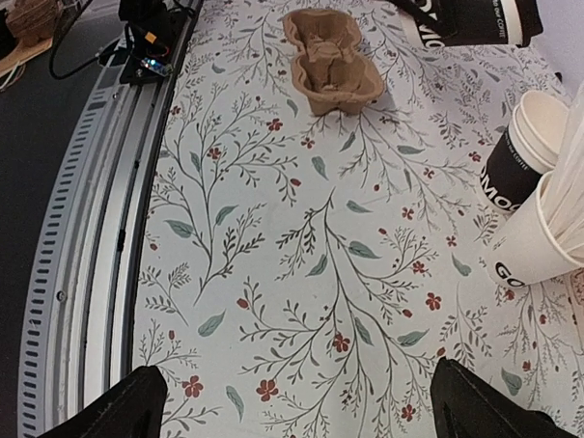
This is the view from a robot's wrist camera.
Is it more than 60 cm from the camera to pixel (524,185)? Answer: No.
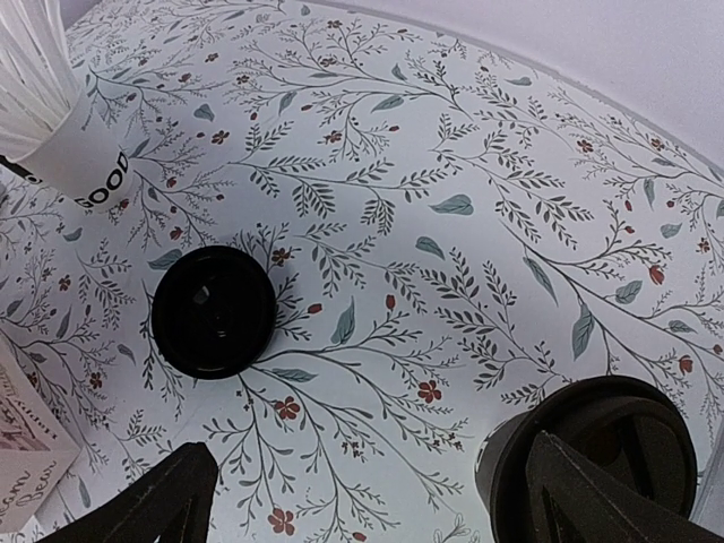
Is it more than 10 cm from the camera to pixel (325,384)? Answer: Yes.
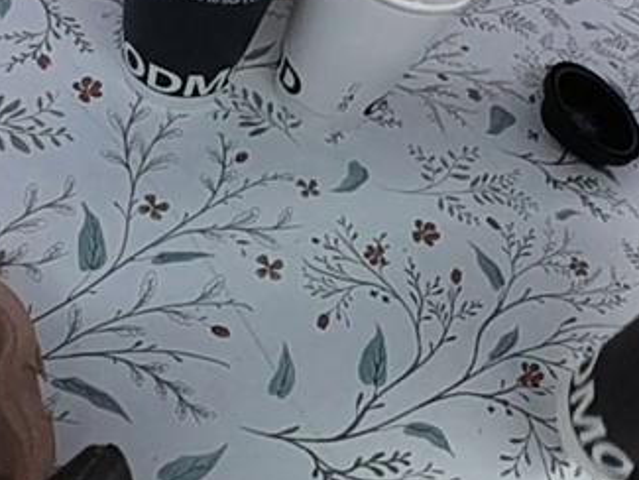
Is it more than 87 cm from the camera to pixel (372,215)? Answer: No.
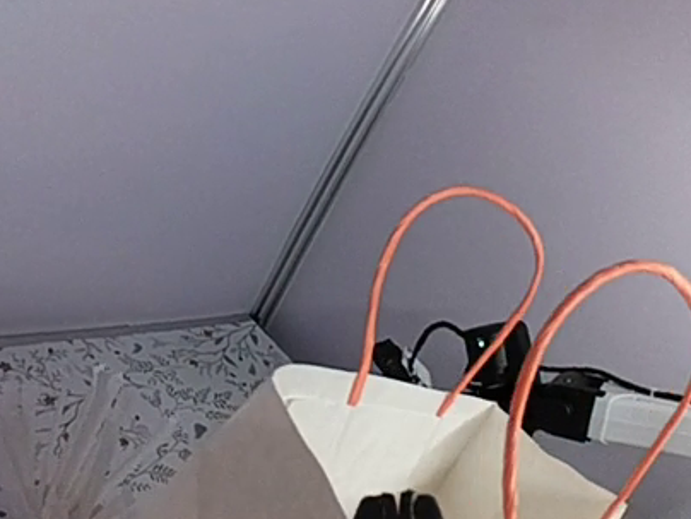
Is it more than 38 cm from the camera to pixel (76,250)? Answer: Yes.
